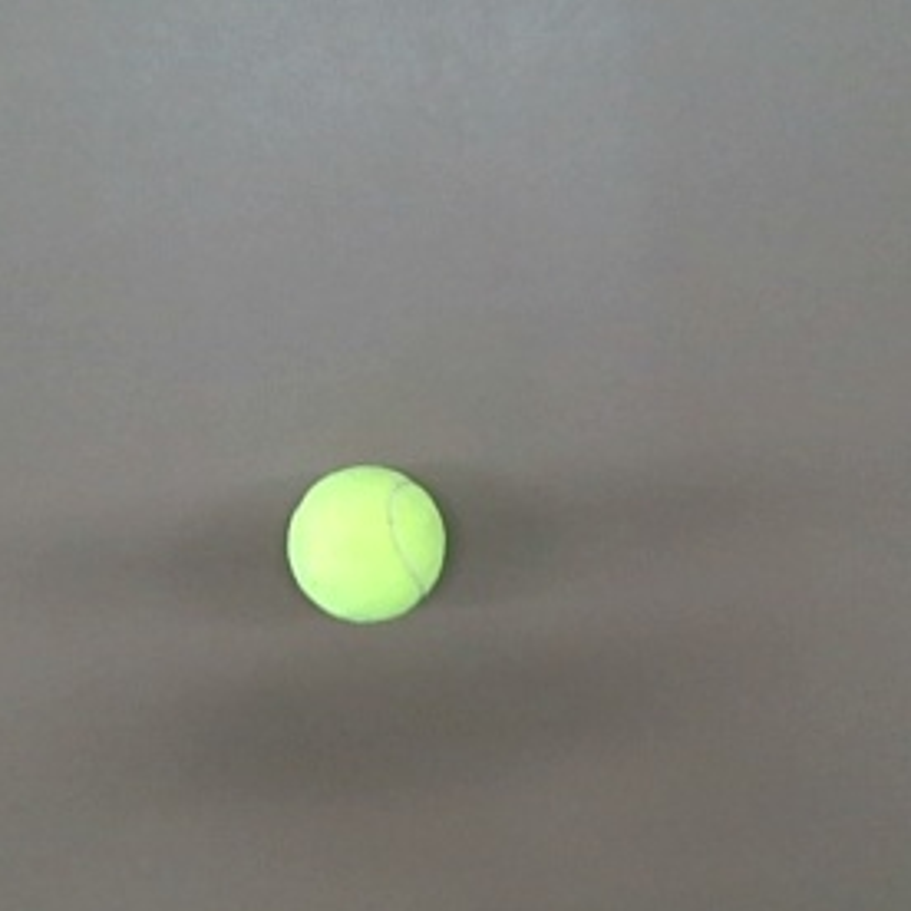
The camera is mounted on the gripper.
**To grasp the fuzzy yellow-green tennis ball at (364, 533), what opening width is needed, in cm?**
Just about 6.7 cm.

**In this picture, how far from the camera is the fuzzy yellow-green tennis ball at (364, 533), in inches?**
21.3 in, roughly.

